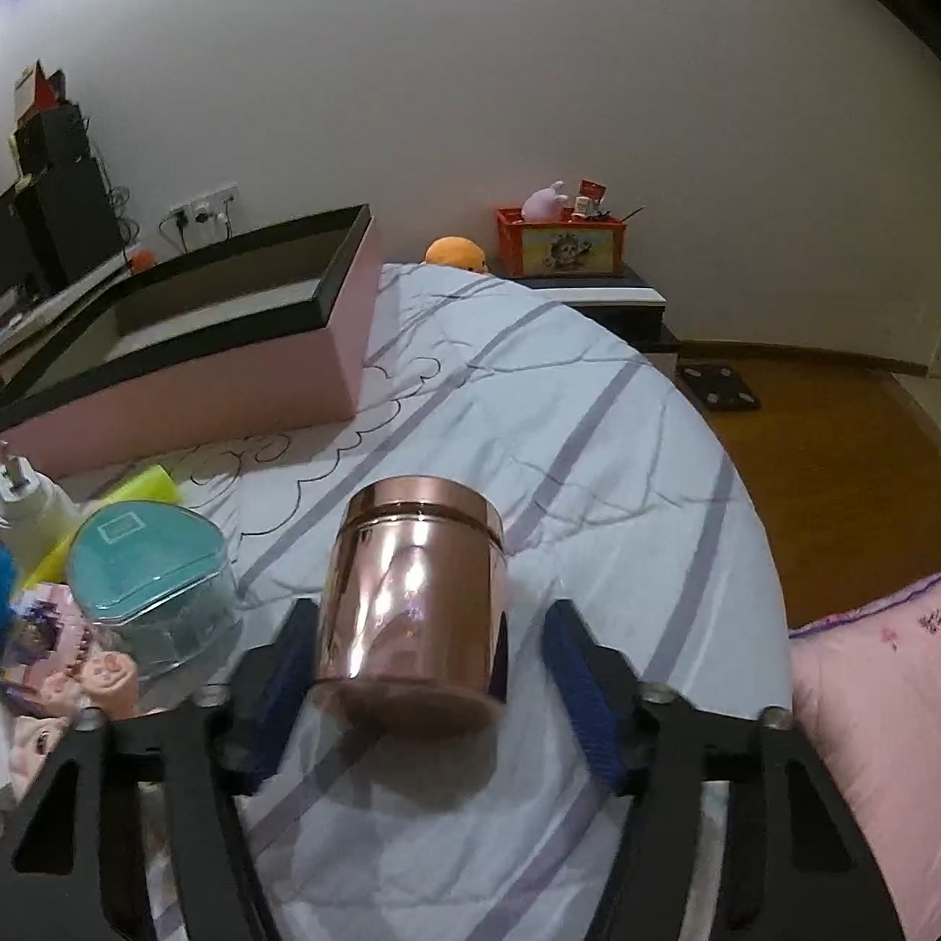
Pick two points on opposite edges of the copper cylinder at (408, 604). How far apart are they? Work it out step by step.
Real span ≈ 4.0 cm
Opposite edges: (323, 597), (503, 612)
Apparent span = sqrt((503 - 323)^2 + (612 - 597)^2) = 181 px
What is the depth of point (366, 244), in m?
0.272
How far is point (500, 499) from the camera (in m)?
0.149
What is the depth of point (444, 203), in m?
1.077
